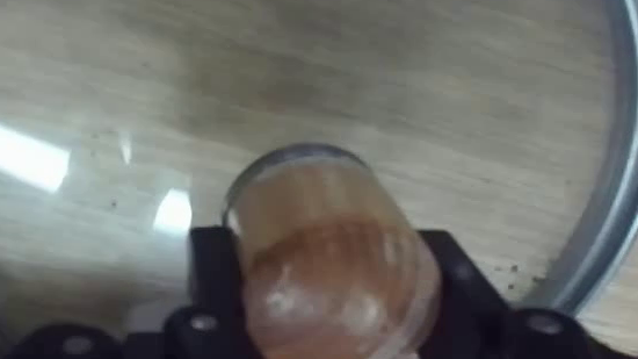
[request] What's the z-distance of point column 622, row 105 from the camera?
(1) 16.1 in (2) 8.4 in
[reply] 2
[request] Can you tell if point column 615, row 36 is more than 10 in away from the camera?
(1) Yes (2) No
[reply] 2
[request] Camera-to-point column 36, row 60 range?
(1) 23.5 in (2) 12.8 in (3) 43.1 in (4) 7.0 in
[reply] 4
